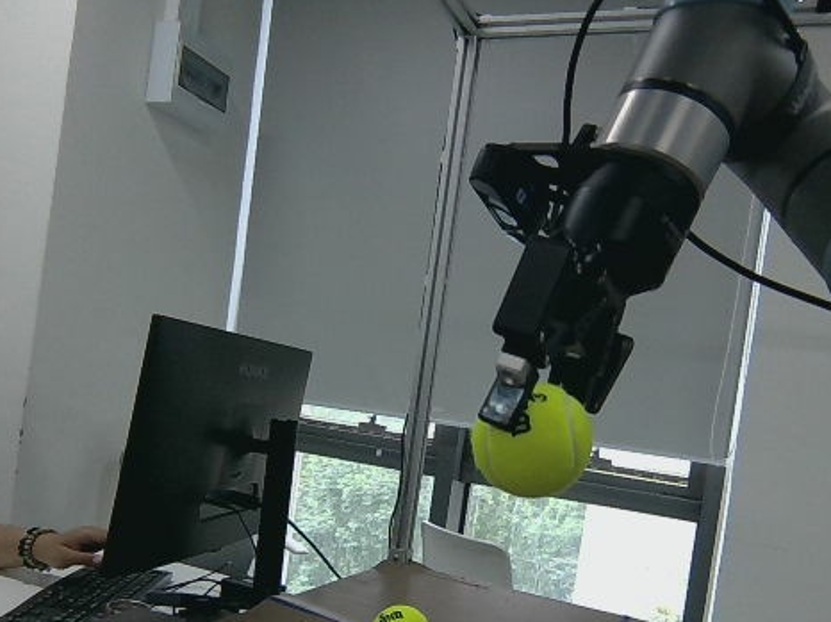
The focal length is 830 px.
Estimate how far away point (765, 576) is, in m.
2.208
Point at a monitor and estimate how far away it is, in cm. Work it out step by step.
Pixel: (211, 446)
Edge pixels: (194, 559), (228, 332)
Span in the image = sqrt((228 - 194)^2 + (559 - 332)^2) = 230 px
Real span: about 31.6 cm
Depth = focal length * real span / span in the image = 830 * 31.6 / 230 = 114.0 cm
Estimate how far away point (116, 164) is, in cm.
226.8
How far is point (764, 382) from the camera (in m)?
2.241
